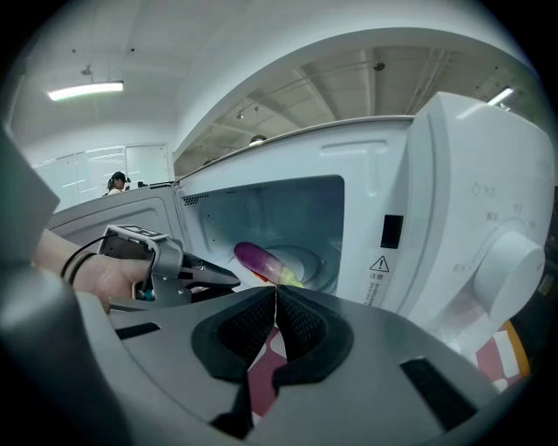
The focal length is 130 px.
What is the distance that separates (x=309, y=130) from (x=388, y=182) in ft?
0.199

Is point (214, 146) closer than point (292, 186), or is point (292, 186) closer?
point (292, 186)

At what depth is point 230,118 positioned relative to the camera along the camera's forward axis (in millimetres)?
3274

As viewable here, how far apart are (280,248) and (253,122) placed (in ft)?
16.458

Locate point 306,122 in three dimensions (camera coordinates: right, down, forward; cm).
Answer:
(114.3, -386.2, 444.1)

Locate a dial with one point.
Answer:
(511,260)

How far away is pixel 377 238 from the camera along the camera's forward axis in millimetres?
75

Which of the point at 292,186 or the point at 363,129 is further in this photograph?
the point at 292,186

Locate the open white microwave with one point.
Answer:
[453,218]

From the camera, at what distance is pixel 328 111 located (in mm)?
3656

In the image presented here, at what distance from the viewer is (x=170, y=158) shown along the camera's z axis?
2.481 m

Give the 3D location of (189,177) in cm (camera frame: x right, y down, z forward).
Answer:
(-14.3, -7.0, 18.6)

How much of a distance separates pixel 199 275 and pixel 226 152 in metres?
6.745

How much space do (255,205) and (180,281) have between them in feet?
1.116

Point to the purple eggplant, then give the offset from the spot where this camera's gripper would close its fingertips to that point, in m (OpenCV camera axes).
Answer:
(260, 260), offset (-0.023, 0.018, 0.118)

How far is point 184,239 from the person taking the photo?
24.8cm

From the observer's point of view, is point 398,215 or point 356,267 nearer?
point 398,215

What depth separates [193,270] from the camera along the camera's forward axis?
0.469 feet

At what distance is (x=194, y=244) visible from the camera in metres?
0.265

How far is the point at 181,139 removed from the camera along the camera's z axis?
211.1 centimetres
